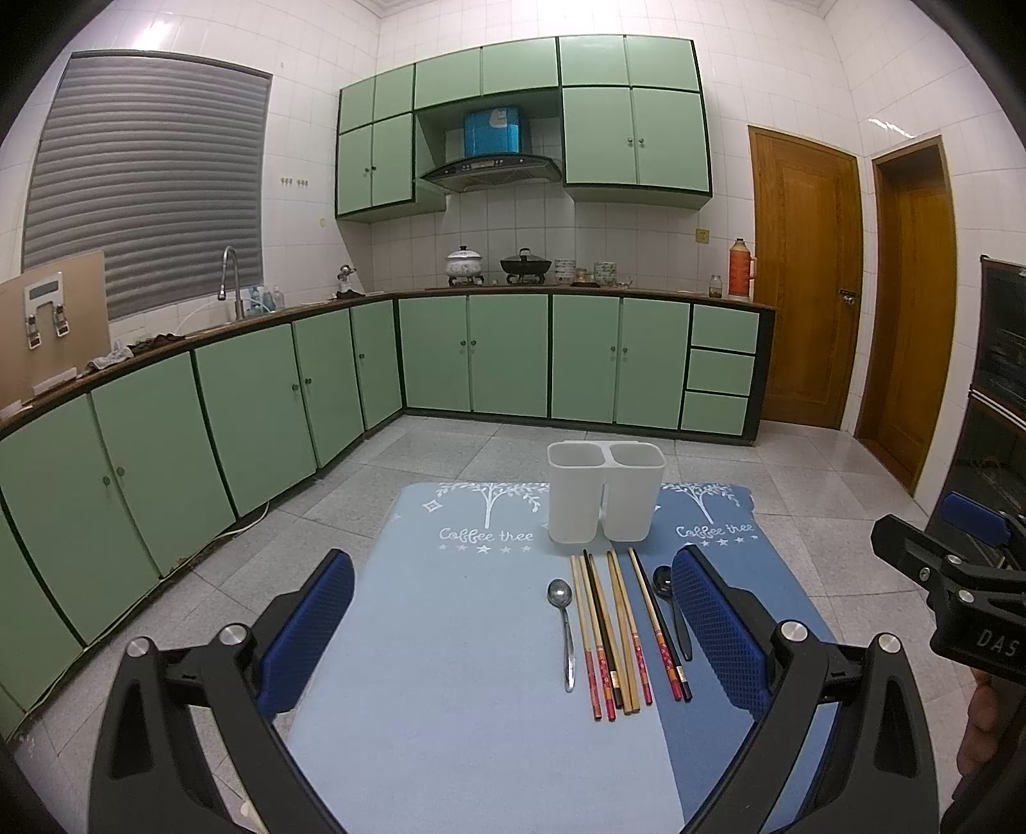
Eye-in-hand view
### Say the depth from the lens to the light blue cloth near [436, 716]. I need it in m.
0.285 meters

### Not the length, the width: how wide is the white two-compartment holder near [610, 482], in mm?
142 millimeters

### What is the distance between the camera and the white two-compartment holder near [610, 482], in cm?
48.0 centimeters

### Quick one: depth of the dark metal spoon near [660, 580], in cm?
43.2 centimeters

